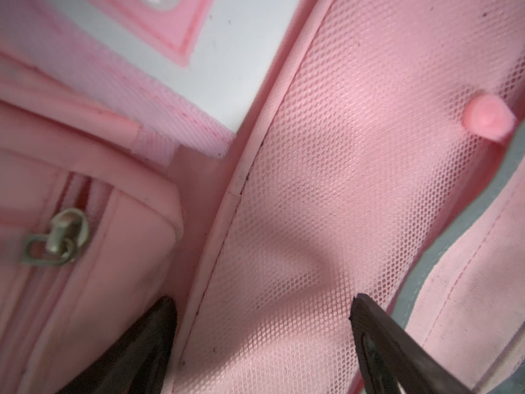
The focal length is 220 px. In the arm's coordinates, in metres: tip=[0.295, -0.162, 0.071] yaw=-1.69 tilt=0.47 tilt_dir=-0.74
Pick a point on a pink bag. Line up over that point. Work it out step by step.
Pink bag: pixel (393, 181)
Spot straight below the gripper: (261, 313)
Offset right in the image ≈ 0.055 m
Offset up in the image ≈ 0.052 m
Image right, in the arm's axes = (cos(yaw), sin(yaw)) = (cos(-1.69), sin(-1.69)) = (-0.119, -0.993)
Image up, in the arm's axes = (-sin(yaw), cos(yaw)) = (0.993, -0.119)
Move = offset right · image right + offset up · image up = 0.055 · (-0.119, -0.993) + 0.052 · (0.993, -0.119) = (0.045, -0.061) m
Target = tip + move = (0.295, -0.162) + (0.045, -0.061) = (0.340, -0.223) m
Length of the move = √(0.045² + (-0.061)²) = 0.076 m
Lined up before moving (within 0.02 m)? 0.076 ≥ 0.02, so no
